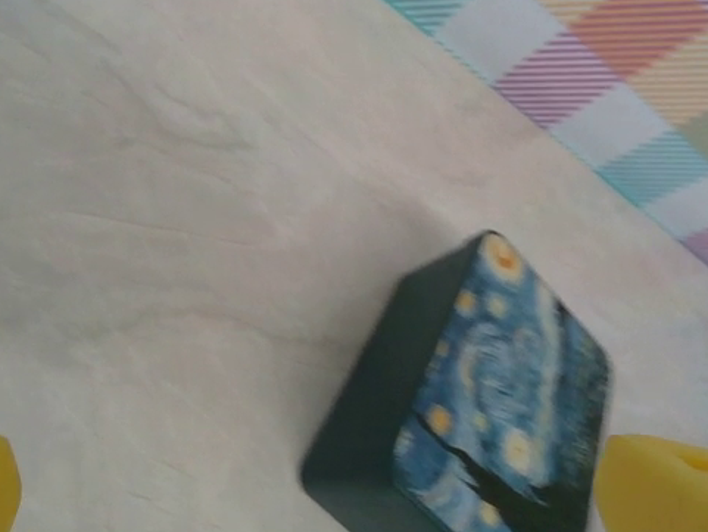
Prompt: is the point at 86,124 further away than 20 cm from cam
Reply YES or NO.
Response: YES

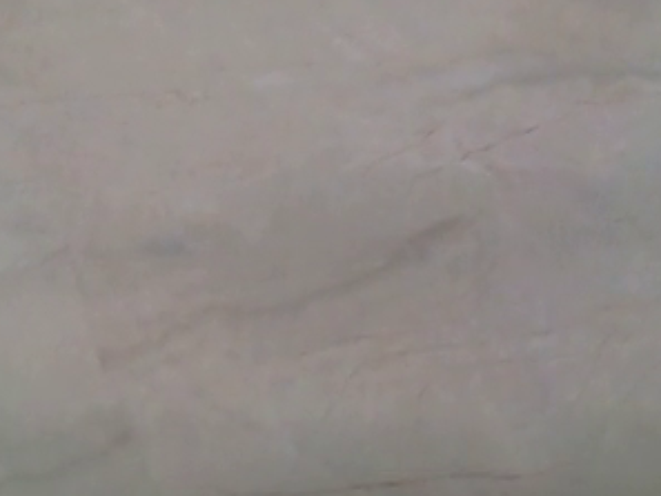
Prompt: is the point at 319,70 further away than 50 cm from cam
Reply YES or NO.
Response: NO

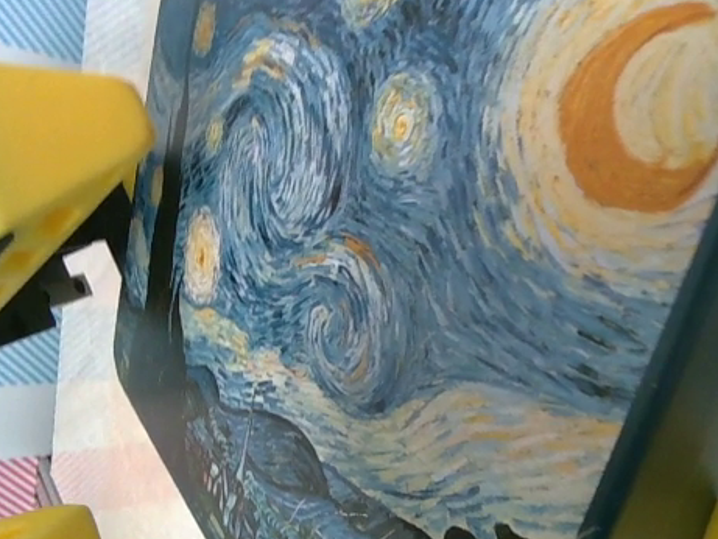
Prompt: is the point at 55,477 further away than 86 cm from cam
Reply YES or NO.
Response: NO

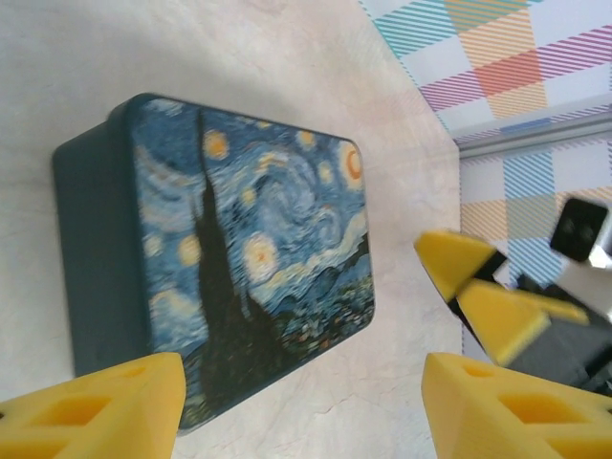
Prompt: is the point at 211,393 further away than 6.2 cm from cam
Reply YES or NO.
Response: YES

